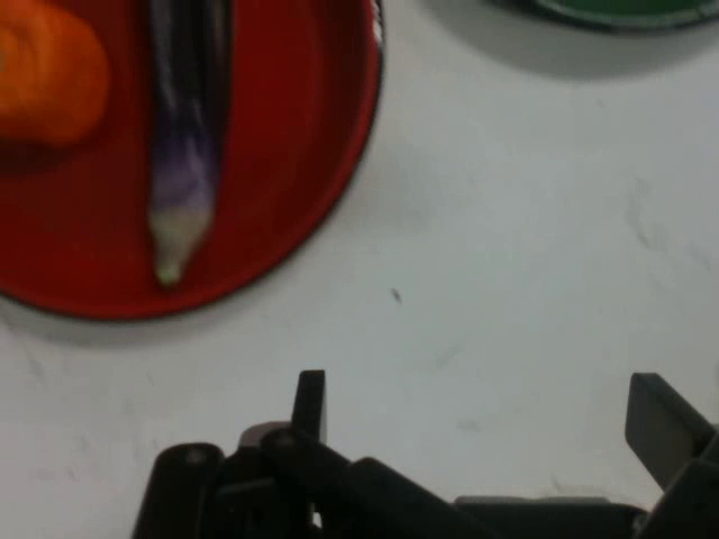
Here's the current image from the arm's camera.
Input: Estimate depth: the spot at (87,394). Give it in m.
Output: 0.342 metres
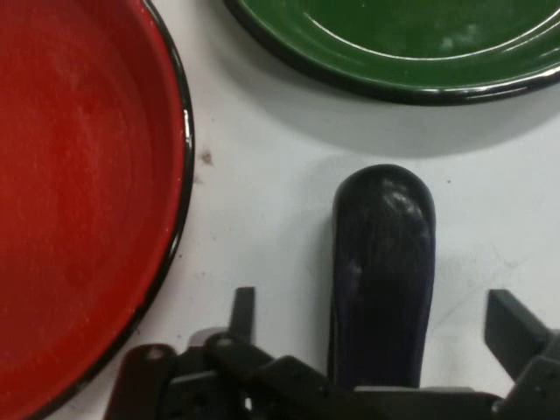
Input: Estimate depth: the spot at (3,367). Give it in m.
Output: 0.235 metres
